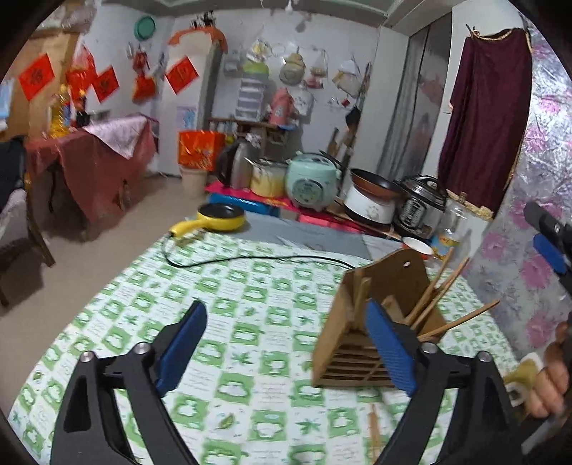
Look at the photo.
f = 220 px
the holder at x=358, y=322 camera depth - 20 cm
measured depth of the yellow electric pan at x=222, y=217 - 61 cm
point x=198, y=151/point x=221, y=323 closer to camera - point x=221, y=323
camera range to point x=402, y=308 - 26 cm
sensor-to-point x=293, y=257 distance - 54 cm
the holder at x=358, y=322–the yellow electric pan at x=222, y=217 distance - 51 cm
point x=140, y=282 depth (from camera) - 35 cm
